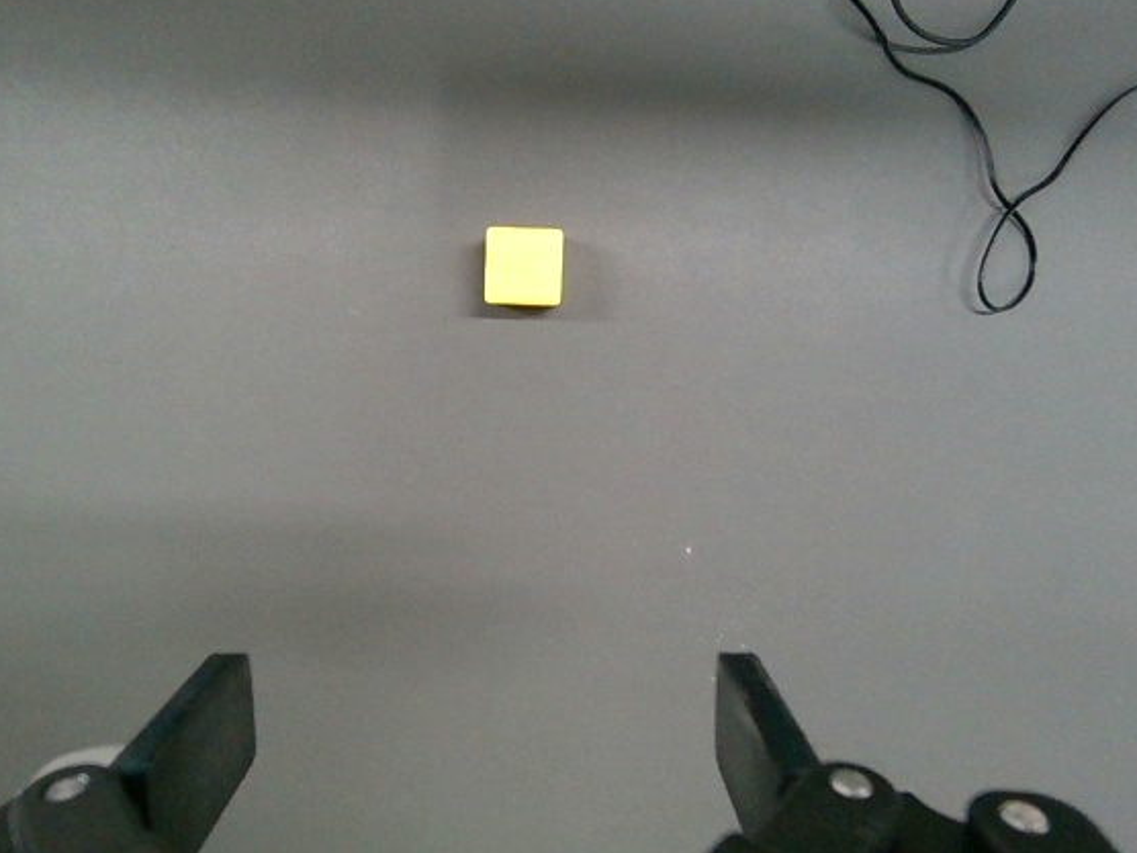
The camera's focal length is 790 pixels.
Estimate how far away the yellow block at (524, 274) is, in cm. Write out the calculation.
Actual span: about 5.1 cm
Edge pixels: (524, 228), (524, 305)
Span in pixels = 305 - 228 = 77 px
Distance from the camera = focal length * actual span / span in pixels = 790 * 5.1 / 77 = 52.3 cm
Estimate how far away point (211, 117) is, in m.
0.56
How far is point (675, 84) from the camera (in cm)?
55.1
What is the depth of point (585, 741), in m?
0.61
